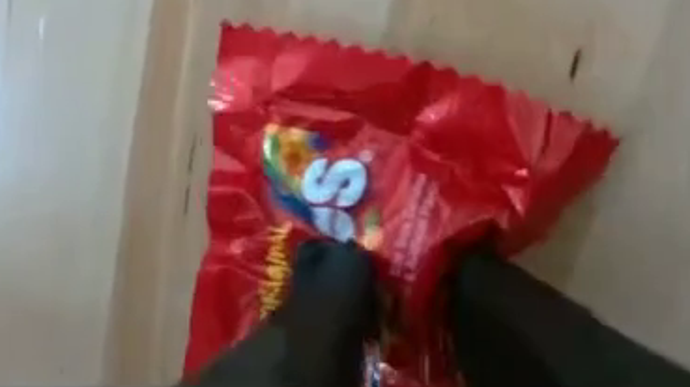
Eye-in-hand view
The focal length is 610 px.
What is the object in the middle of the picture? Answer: It is a shiny, crinkled candy packet with a jagged edge.
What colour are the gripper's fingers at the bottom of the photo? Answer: The gripper's fingers are black.
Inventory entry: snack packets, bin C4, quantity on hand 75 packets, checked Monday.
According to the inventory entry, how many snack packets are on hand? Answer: 75 packets
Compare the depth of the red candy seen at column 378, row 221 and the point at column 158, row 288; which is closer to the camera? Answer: the red candy seen at column 378, row 221
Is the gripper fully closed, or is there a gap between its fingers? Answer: The gripper is partly open, with a gap between its two fingers.
